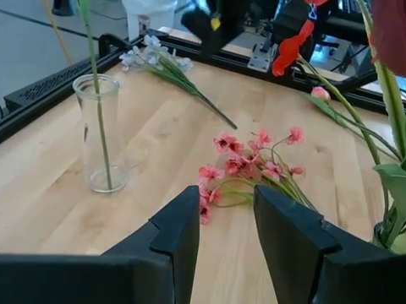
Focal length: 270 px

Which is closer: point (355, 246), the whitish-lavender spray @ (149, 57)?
point (355, 246)
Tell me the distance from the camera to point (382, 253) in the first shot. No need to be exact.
around 61 millimetres
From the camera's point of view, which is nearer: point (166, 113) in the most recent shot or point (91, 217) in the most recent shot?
point (91, 217) in the most recent shot
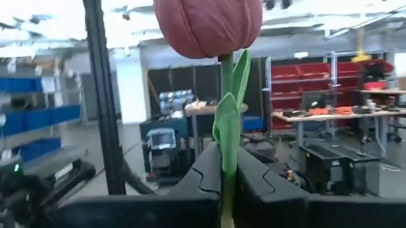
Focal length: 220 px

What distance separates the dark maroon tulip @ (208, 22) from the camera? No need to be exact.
around 78 millimetres
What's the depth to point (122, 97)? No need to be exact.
around 4865 millimetres
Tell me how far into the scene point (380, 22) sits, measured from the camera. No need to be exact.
around 4260 millimetres
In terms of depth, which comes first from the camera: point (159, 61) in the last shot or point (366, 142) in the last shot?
point (366, 142) in the last shot
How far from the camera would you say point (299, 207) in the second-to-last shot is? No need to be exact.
around 84 millimetres
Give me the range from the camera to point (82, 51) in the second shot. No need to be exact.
around 4009 millimetres
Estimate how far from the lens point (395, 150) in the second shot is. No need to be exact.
around 3361 millimetres
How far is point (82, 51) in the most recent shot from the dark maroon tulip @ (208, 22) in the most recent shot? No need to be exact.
around 4682 millimetres
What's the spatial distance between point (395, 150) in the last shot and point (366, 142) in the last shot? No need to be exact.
around 377 millimetres
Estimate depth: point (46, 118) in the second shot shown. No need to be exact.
around 3138 millimetres
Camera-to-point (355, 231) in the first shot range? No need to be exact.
around 374 millimetres
